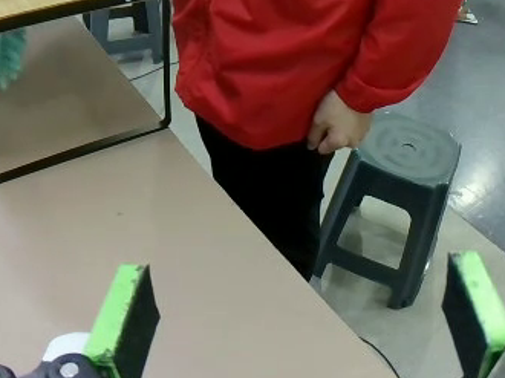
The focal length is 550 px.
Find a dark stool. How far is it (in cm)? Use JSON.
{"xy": [404, 167], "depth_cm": 126.5}
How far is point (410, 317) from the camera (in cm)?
135.9
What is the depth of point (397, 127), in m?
1.40
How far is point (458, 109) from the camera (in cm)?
227.3
